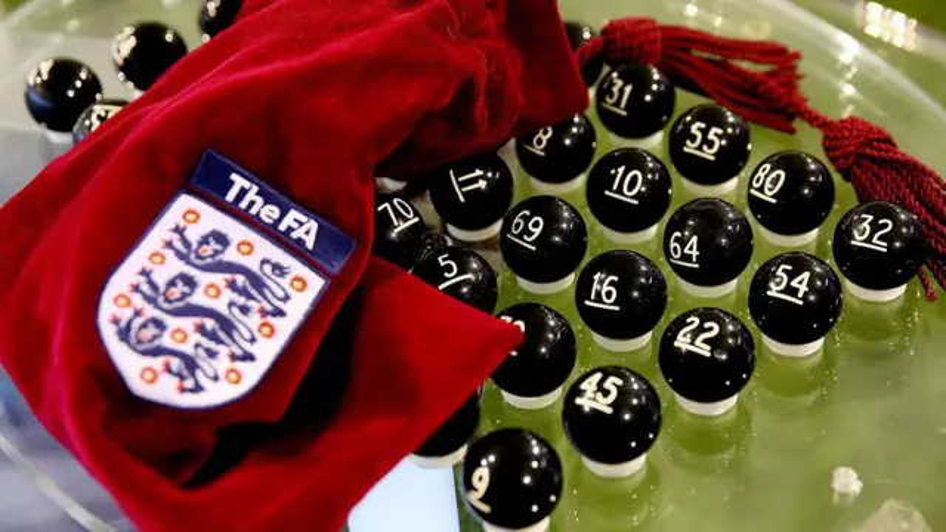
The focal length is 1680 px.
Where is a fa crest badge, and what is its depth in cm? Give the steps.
Location: (207, 300)
Endpoints: (130, 389), (290, 203)
Size in the image = √((290 − 130)² + (389 − 203)²) = 245 px
Actual size ≈ 8.9 cm
Depth = focal length × actual size ÷ size in the image = 1680 × 8.9 ÷ 245 = 61.0 cm
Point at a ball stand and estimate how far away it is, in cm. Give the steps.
Location: (788, 238)
Endpoints: (763, 237), (816, 238)
Size in the image = √((816 − 763)² + (238 − 237)²) = 53 px
Actual size ≈ 2.4 cm
Depth = focal length × actual size ÷ size in the image = 1680 × 2.4 ÷ 53 = 76.1 cm
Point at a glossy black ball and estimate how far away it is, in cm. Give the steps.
Location: (612, 415)
Endpoints: (563, 402), (659, 427)
Size in the image = √((659 − 563)² + (427 − 402)²) = 99 px
Actual size ≈ 3.9 cm
Depth = focal length × actual size ÷ size in the image = 1680 × 3.9 ÷ 99 = 66.2 cm
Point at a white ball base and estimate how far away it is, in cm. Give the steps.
Location: (615, 467)
Endpoints: (589, 469), (646, 463)
Size in the image = √((646 − 589)² + (469 − 463)²) = 57 px
Actual size ≈ 2.3 cm
Depth = focal length × actual size ÷ size in the image = 1680 × 2.3 ÷ 57 = 67.8 cm
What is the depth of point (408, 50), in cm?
65.0
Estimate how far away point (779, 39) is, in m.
0.871
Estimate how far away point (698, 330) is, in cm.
67.2
